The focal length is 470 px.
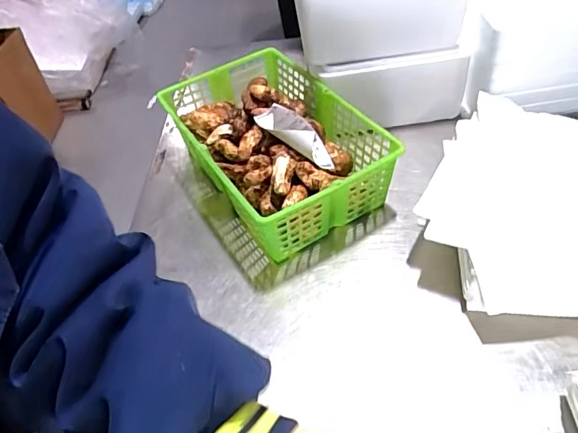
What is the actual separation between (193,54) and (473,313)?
85.8 centimetres

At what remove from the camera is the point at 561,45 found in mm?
616

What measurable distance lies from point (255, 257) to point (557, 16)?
1.654 ft

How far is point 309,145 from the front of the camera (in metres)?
0.652

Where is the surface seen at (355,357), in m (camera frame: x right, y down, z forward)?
(0.075, 0.160, 0.528)

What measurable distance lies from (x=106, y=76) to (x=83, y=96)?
1.224ft

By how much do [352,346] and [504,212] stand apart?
0.318 metres

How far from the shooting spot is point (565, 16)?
0.607 meters

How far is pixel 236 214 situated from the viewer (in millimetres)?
683

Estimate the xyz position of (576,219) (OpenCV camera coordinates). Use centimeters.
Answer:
(40.0, 0.4, 64.9)

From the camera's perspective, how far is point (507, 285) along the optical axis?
0.666 meters

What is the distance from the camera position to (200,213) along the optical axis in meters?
0.717

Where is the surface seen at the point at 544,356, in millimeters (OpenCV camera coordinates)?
(266, 146, 488)

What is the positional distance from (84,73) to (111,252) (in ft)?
7.990

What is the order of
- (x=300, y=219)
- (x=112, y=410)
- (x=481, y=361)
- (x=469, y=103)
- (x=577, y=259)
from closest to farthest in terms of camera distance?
(x=112, y=410) < (x=481, y=361) < (x=300, y=219) < (x=577, y=259) < (x=469, y=103)

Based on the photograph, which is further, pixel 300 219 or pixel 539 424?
pixel 300 219

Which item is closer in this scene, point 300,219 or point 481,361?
point 481,361

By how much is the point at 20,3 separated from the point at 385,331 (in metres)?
2.604

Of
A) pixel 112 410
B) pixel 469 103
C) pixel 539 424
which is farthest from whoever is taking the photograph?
pixel 469 103

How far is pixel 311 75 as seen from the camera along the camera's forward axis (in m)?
0.735

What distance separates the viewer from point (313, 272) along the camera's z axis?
601 mm

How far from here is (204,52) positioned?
3.664ft

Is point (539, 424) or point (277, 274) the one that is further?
point (277, 274)
